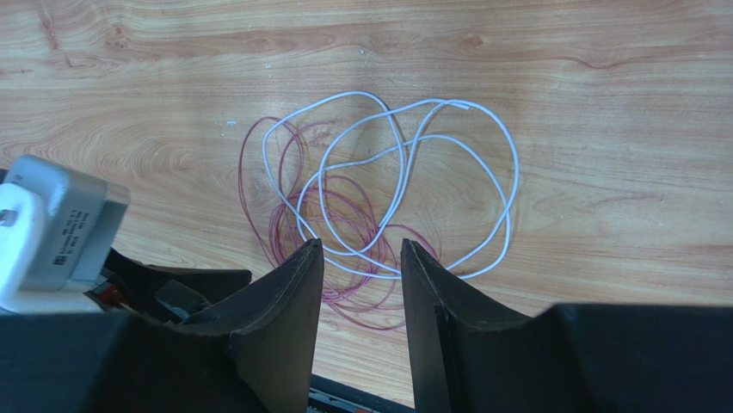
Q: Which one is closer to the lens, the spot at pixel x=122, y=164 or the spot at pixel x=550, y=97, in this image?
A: The spot at pixel x=550, y=97
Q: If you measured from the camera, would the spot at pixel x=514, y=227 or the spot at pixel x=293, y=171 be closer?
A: The spot at pixel x=514, y=227
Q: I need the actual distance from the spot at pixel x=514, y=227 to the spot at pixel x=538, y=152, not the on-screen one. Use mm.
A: 45 mm
